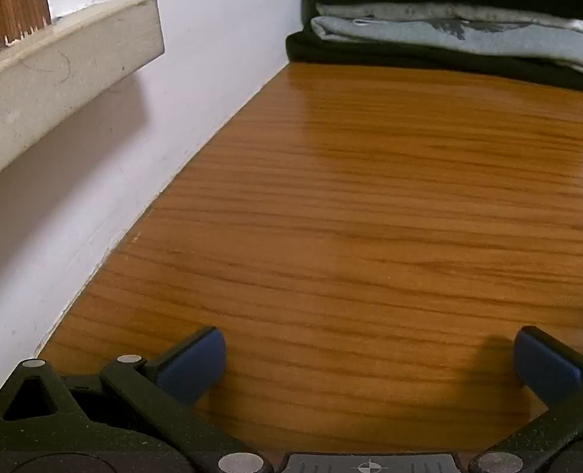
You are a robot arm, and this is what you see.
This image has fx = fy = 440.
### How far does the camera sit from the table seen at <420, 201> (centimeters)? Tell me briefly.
Looks like 22.0 centimeters.

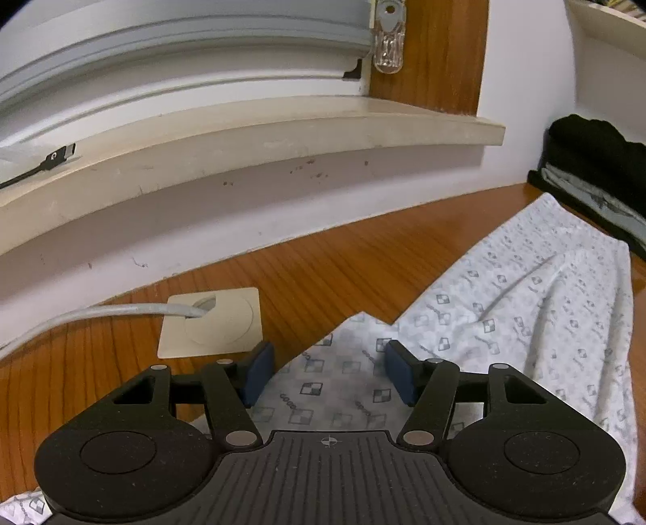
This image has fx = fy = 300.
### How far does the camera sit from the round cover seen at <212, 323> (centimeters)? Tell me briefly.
Looks like 17.9 centimeters.

